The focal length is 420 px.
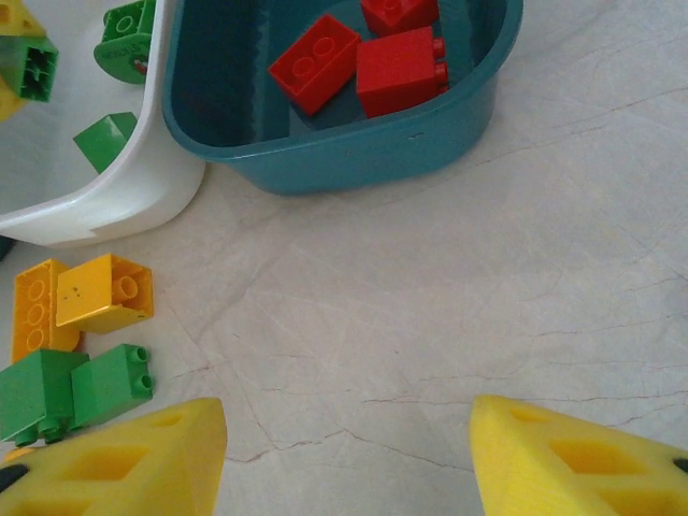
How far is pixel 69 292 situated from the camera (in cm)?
23.3

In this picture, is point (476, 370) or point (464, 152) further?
point (464, 152)

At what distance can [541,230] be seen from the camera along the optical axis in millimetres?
190

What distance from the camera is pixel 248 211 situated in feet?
0.816

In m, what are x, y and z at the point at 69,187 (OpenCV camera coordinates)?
(-0.197, -0.052, 0.305)

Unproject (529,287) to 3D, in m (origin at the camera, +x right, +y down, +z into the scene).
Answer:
(0.083, 0.012, 0.184)

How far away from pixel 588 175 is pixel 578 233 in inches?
1.13

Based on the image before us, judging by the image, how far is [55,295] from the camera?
251 mm

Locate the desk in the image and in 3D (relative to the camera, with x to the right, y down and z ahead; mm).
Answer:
[453, 290], at (53, 14, 195)

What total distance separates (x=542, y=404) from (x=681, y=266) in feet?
0.258

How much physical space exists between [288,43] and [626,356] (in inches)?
10.19

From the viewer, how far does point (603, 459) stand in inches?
2.73

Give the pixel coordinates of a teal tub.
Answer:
[344,161]

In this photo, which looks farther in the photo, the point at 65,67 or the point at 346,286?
the point at 65,67

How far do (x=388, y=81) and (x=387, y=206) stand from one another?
6.1cm

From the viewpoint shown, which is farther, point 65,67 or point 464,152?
point 65,67

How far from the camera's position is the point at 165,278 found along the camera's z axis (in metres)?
0.254

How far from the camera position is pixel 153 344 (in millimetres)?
242

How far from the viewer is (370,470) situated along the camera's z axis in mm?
182
